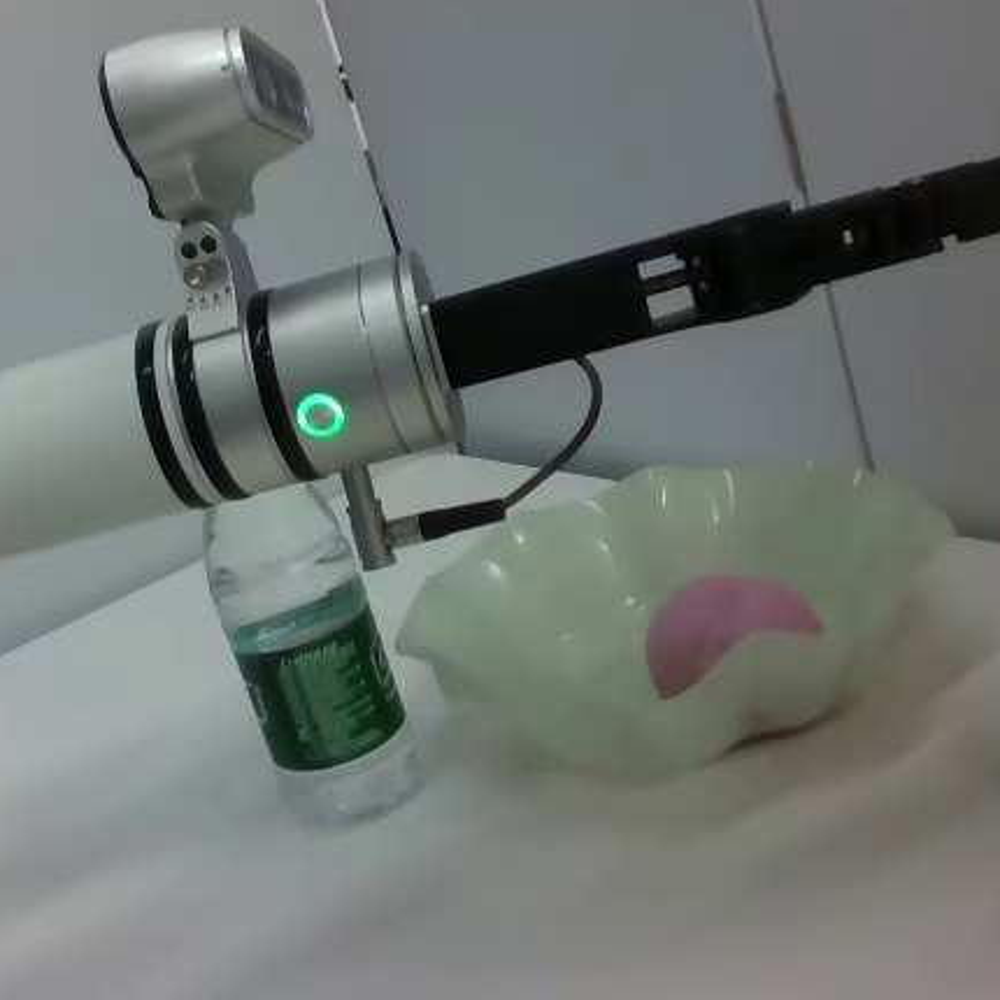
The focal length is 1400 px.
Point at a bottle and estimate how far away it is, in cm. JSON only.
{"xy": [289, 594], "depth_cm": 54.7}
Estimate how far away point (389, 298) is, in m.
0.395
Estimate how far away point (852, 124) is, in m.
0.610
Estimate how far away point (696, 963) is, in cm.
42.6
